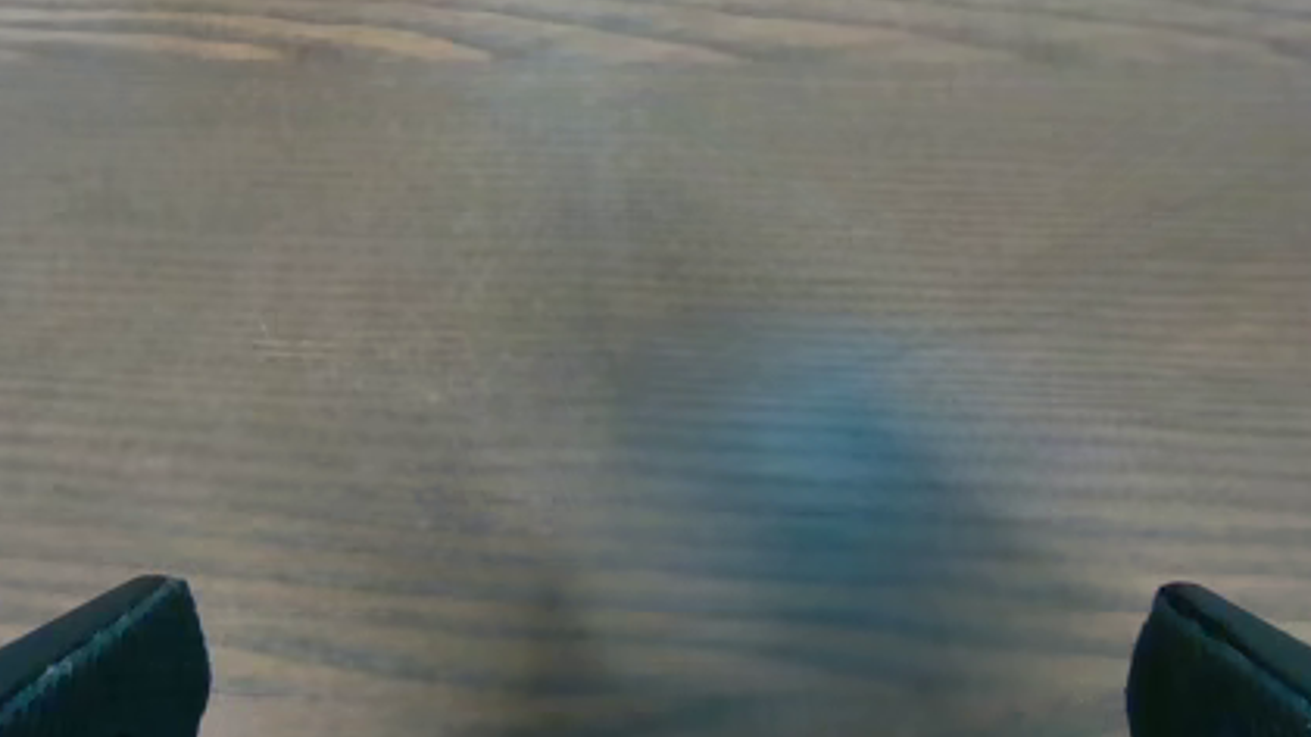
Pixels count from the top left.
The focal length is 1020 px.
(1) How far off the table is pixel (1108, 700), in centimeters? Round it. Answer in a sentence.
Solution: Its height is 0 centimetres.
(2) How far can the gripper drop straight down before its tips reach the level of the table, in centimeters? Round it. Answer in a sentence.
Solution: The drop is 11 centimetres.
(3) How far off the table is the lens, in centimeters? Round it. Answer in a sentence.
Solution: The camera is at 21 centimetres.
